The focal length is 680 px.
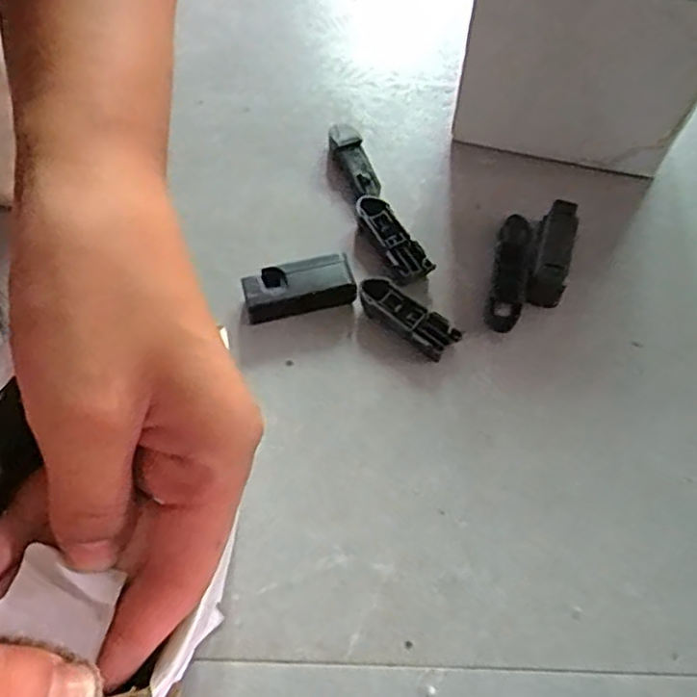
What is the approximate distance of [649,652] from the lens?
0.29m

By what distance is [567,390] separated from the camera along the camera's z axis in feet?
1.14

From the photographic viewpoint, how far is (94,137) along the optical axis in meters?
0.18

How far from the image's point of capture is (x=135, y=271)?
0.17m

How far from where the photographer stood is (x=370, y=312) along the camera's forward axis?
35.7 centimetres

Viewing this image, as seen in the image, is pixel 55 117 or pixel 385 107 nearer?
pixel 55 117

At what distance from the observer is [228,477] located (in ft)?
0.61

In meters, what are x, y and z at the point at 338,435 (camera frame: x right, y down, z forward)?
(-0.005, 0.043, 0.330)

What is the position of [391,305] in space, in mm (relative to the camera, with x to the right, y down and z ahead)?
(22, -22, 354)

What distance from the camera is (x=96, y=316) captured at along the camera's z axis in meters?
0.17

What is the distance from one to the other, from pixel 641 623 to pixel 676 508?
58mm

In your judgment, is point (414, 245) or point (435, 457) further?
point (414, 245)

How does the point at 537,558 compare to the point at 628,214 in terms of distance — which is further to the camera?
the point at 628,214

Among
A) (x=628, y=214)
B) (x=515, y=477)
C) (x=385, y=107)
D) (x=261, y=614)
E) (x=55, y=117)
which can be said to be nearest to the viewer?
(x=55, y=117)

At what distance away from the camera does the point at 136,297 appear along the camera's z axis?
0.566 feet

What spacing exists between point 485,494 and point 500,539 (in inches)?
0.84

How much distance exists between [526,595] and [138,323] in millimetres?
217

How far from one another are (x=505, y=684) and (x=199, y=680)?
0.13 meters

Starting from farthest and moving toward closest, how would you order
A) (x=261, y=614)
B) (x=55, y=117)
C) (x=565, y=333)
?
(x=565, y=333) > (x=261, y=614) > (x=55, y=117)

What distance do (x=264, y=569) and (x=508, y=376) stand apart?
154 mm

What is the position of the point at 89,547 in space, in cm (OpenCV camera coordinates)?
(-7.2, 5.5, 18.7)

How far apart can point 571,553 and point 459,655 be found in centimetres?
7.0

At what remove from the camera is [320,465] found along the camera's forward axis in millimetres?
323
